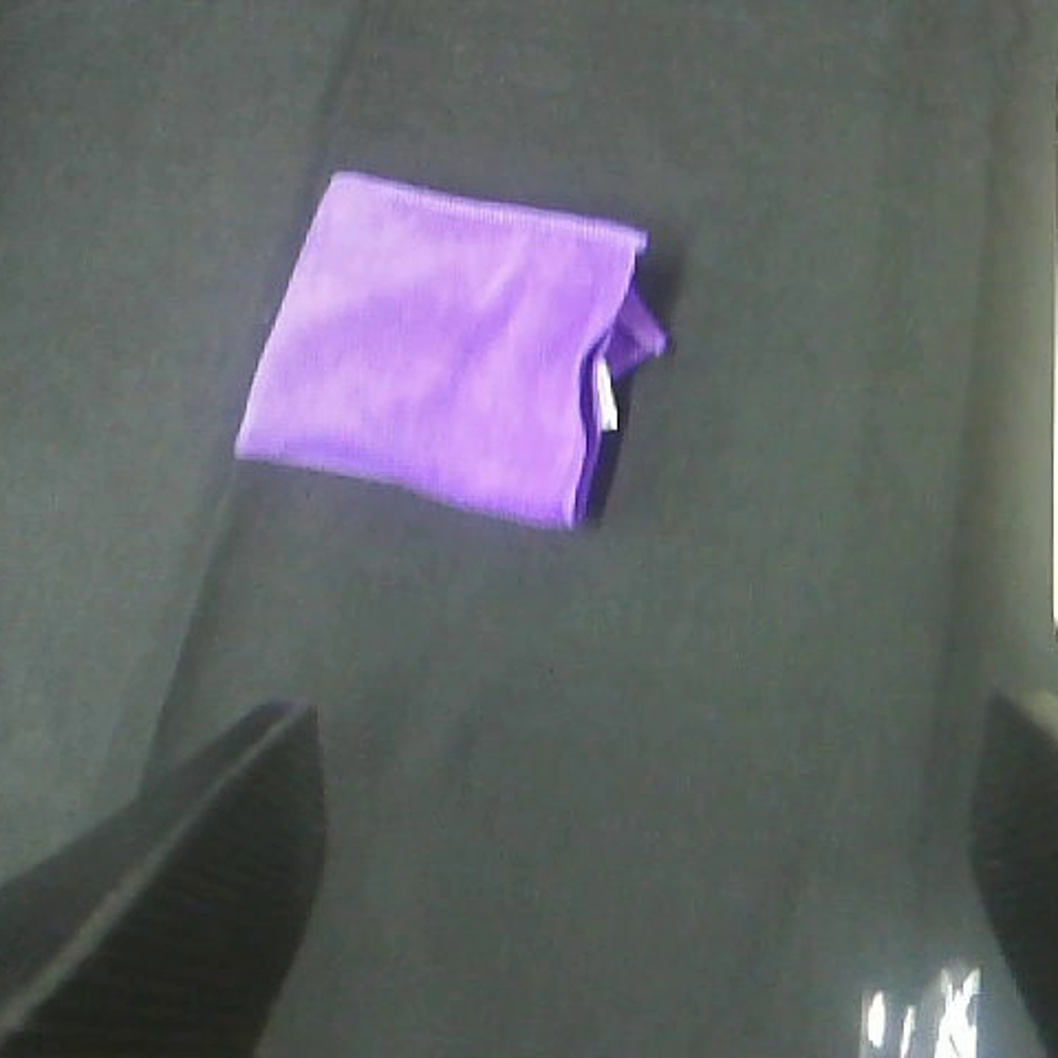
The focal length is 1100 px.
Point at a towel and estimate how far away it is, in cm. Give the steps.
Pixel: (452, 336)
Endpoints: (281, 306), (611, 382)
Apparent span = √((611 − 281)² + (382 − 306)²) = 339 px
Actual span ≈ 16.3 cm
Depth = focal length × actual span ÷ apparent span = 1100 × 16.3 ÷ 339 = 52.9 cm
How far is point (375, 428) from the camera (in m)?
0.503
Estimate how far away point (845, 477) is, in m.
0.493
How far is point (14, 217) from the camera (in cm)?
56.7
